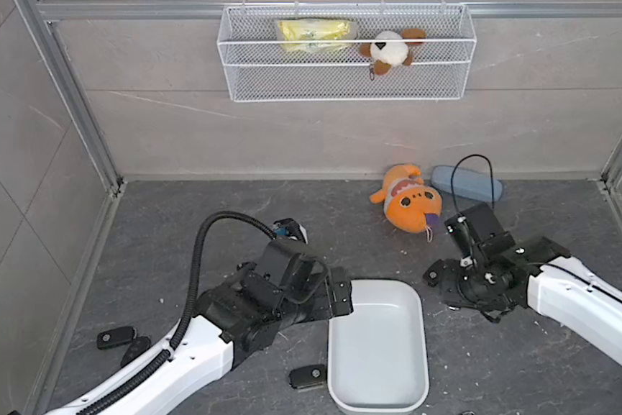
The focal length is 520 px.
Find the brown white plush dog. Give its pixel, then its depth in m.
(382, 58), 0.874 m
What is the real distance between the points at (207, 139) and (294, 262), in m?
0.653
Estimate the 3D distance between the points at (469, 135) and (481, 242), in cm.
56.0
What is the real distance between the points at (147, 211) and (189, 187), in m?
0.108
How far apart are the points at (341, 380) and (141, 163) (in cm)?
70.5
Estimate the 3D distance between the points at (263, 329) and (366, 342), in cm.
41.8
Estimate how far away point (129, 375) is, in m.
0.483
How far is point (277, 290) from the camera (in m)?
0.604
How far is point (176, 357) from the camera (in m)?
0.509
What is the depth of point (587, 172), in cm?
126.6
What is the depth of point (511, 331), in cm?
98.2
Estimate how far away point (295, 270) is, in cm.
61.8
